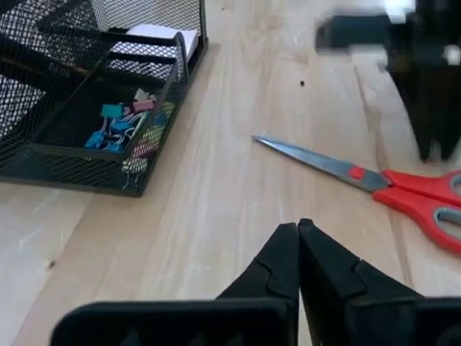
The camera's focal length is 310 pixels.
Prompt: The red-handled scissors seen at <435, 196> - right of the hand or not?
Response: yep

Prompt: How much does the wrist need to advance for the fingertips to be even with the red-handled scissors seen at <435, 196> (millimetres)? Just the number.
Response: 94

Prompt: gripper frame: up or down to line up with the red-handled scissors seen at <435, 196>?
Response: down

